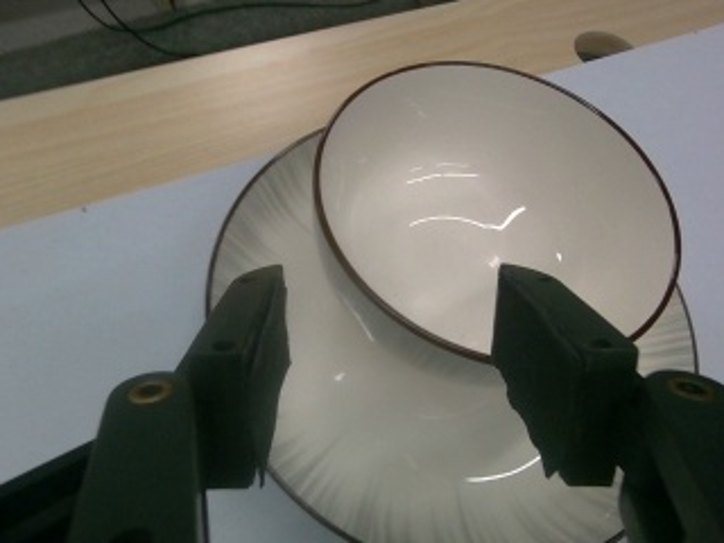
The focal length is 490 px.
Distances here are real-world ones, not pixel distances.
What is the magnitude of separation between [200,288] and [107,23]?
133.5 centimetres

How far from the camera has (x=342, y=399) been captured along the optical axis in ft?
0.594

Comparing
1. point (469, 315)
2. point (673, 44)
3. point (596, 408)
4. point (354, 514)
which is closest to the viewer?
point (596, 408)

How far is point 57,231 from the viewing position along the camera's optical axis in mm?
202

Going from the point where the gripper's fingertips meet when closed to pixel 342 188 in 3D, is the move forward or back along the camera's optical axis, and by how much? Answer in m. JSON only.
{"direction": "forward", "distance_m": 0.067}

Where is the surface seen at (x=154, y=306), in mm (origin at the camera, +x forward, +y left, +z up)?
(193, 83, -14)

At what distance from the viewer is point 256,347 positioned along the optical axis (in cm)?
7.6

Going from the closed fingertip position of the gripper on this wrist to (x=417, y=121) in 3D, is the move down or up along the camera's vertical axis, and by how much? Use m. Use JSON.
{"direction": "up", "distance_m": 0.062}

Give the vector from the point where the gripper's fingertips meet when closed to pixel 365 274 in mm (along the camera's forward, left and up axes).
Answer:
(95, 5, 5)

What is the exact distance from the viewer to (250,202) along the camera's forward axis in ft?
0.615

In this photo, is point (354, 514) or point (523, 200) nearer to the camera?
point (354, 514)

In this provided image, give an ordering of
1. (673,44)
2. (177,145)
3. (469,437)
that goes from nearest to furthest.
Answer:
(469,437) < (177,145) < (673,44)

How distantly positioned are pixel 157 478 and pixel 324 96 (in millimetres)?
272

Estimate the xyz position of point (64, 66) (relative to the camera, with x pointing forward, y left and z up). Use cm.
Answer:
(113.4, 71.3, 49.1)

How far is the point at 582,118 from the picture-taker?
0.177 metres

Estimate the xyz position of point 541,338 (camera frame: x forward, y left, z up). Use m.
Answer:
(0.079, -0.028, -0.011)

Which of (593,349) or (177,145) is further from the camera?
(177,145)

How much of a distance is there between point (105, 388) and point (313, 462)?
8.1 cm

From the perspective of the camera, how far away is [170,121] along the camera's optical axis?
0.267m

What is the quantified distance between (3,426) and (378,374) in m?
0.134

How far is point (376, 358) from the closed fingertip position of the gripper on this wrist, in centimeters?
8.2

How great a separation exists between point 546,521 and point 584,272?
0.086 metres

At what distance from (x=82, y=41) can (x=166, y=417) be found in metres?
1.428

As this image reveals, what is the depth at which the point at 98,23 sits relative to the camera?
3.979 feet

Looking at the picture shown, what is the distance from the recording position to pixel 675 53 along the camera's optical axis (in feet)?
1.049

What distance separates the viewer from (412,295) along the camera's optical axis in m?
0.206
